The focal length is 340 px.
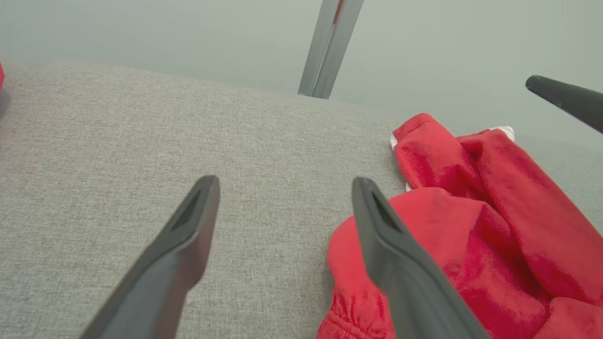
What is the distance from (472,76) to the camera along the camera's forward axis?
781mm

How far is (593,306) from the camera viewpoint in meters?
0.18

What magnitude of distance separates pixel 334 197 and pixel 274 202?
50 millimetres

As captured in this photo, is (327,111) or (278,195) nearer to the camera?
(278,195)

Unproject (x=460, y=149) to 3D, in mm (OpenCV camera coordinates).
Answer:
(133, -17, 287)

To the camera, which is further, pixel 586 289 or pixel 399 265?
pixel 586 289

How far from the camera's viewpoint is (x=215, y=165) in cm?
25.5

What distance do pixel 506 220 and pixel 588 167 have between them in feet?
1.21

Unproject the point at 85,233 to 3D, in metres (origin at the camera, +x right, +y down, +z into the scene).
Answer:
(-0.123, 0.037, 0.181)

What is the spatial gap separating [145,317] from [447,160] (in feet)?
0.88

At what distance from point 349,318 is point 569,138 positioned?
1071 millimetres

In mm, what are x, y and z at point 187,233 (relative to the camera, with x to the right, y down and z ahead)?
(-27, 15, 78)

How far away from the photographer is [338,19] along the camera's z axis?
659 mm

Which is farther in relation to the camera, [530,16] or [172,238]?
[530,16]

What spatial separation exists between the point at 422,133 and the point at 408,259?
0.25 meters

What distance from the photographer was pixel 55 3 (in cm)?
55.7

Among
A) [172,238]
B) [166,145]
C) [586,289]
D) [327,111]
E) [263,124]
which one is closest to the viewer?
[172,238]

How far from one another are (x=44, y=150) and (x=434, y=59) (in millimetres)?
738

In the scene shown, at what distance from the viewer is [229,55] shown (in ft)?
2.19

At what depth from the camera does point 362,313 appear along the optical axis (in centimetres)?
15.5

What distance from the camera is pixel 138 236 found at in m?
0.19

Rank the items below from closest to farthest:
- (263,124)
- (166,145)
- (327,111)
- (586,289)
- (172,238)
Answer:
(172,238)
(586,289)
(166,145)
(263,124)
(327,111)

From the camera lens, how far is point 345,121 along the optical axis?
384mm
